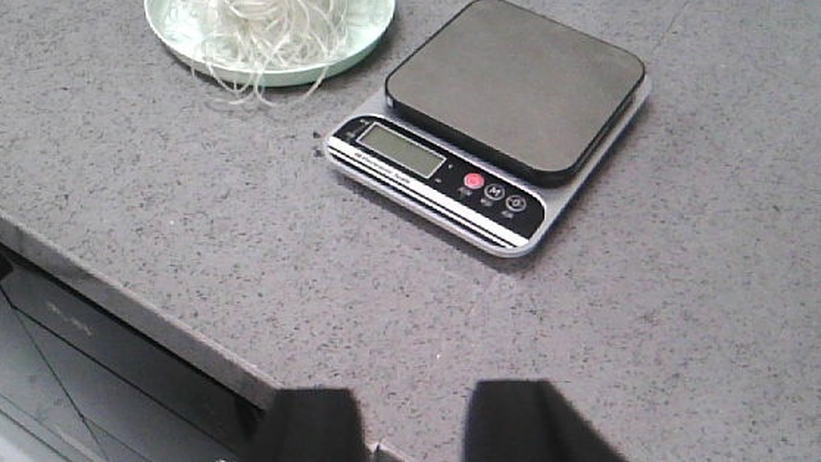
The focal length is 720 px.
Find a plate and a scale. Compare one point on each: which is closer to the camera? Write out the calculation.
Plate: pixel (171, 19), depth ≈ 53.3 cm
Scale: pixel (484, 131), depth ≈ 44.0 cm
Depths: 44.0 < 53.3
Closer: scale
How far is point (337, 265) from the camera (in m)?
0.41
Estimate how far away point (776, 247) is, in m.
0.44
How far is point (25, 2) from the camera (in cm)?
55.5
